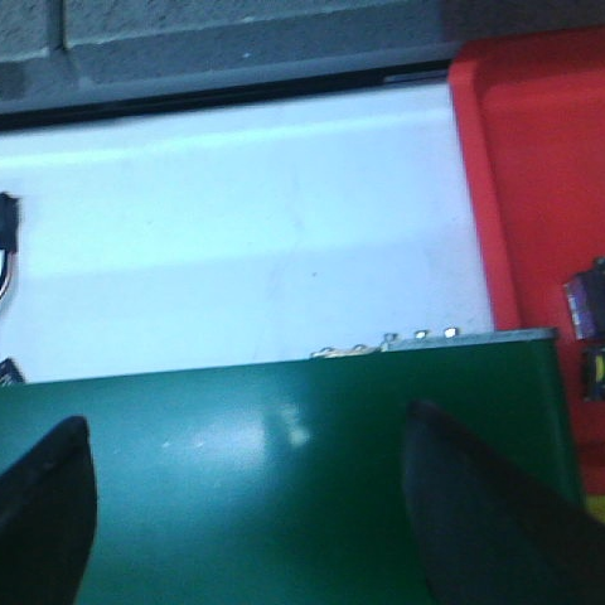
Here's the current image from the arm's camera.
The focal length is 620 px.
Question: In this picture, the red tray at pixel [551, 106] is left of the gripper or right?
[a] left
[b] right
Answer: b

Question: For the gripper to line up with the red tray, what vertical move in the end effector's frame is needed?
[a] 1.6 in up
[b] 1.6 in down
Answer: a

Question: How much more forward travel do the fingers need to be level with the red tray?
[a] 22.6 in
[b] 11.3 in
[c] 5.6 in
Answer: b

